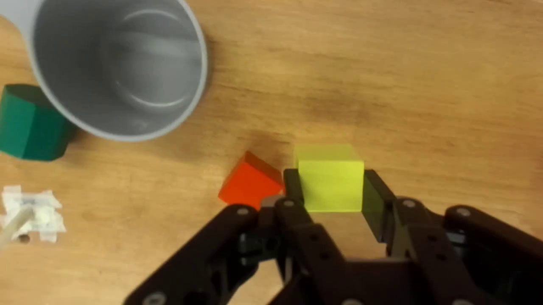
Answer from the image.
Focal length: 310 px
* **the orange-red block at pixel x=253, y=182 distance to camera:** 8.0 in
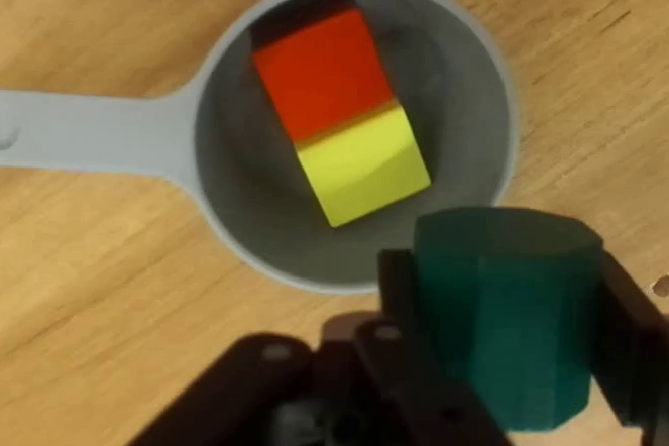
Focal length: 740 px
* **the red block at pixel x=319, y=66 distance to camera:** 7.9 in
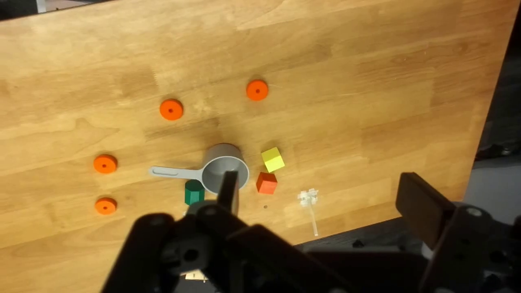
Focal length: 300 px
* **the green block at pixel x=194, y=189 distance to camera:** 22.1 in
